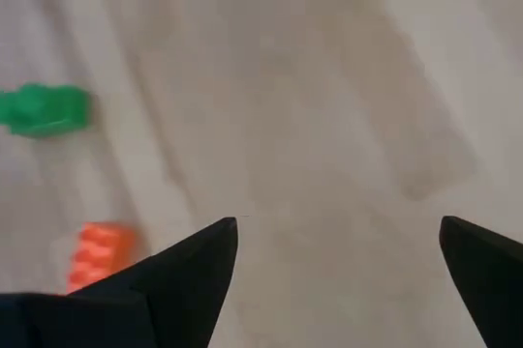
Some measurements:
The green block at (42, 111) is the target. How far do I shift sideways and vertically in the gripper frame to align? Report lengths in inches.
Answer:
Aligning the claw with the green block at (42, 111) in the gripper frame takes 8.2 inches to the left and 0.8 inches up.
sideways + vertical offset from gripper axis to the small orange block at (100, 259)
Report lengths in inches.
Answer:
Shift 6.2 inches to the left and 3.0 inches down.
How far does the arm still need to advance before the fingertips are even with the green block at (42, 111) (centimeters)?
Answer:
Around 13.9 centimeters forward.
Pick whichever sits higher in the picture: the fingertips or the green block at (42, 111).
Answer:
In the picture, the green block at (42, 111) appears higher than the fingertips.
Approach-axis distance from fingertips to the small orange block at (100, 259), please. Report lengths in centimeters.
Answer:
Roughly 9.0 centimeters ahead of the tips.
